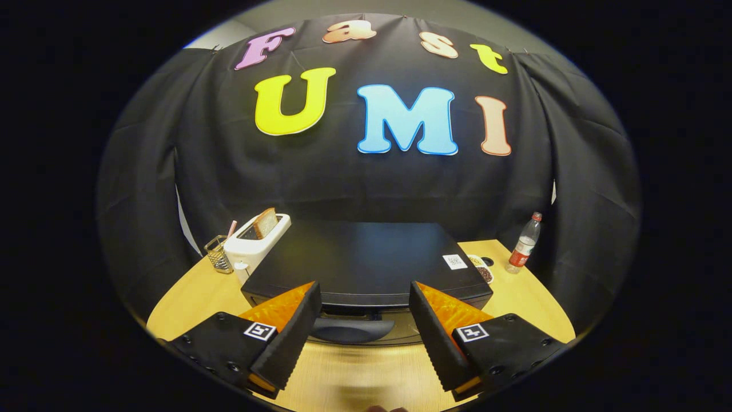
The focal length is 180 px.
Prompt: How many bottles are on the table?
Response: There is one bottle on the table.

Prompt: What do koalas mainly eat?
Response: Koalas mainly eat eucalyptus leaves.

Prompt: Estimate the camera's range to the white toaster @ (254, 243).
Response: approximately 318 millimeters

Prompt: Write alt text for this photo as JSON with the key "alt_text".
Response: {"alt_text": "Fisheye view of a gripper facing a black box-shaped appliance on a wooden table, with colorful letters on a black curtain behind."}

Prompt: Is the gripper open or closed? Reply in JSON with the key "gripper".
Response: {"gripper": "open"}

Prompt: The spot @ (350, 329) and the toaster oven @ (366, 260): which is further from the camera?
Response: the toaster oven

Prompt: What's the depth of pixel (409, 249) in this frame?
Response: approximately 286 millimeters

